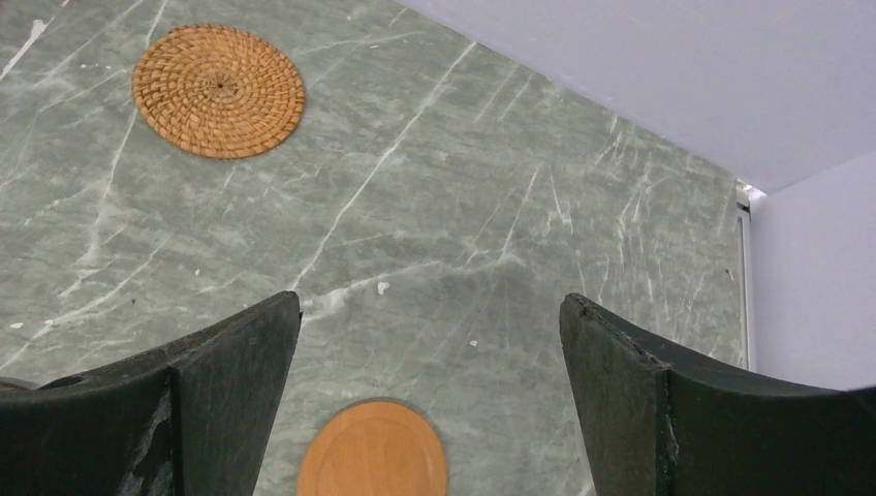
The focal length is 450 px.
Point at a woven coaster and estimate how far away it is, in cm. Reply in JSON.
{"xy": [217, 87], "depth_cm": 30.9}
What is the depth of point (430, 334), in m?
0.312
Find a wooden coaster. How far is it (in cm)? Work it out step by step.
Pixel: (375, 452)
Edges: (308, 448), (442, 448)
Span in pixels = 442 - 308 = 134 px
True span ≈ 8.3 cm
Depth = focal length × true span / span in pixels = 450 × 8.3 / 134 = 27.9 cm
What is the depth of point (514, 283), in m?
0.349
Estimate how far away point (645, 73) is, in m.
0.414
